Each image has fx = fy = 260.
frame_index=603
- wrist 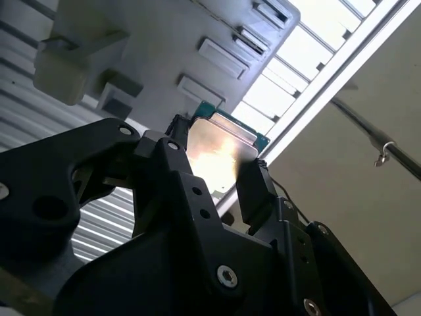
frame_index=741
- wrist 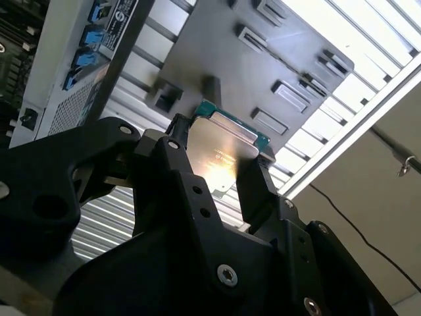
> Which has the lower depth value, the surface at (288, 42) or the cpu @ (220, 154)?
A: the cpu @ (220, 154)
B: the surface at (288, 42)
A
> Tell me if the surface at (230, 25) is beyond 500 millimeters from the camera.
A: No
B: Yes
A
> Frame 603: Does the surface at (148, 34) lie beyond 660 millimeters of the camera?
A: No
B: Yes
A
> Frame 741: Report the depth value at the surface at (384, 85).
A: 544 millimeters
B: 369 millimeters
B
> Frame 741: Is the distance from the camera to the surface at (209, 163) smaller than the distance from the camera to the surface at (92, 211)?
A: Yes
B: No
A
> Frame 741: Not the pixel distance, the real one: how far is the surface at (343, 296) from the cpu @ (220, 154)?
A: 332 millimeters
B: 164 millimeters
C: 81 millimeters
C
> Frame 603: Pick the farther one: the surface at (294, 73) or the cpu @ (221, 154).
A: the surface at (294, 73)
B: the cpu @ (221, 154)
A
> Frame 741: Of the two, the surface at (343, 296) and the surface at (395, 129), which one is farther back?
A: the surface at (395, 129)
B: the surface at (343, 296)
A
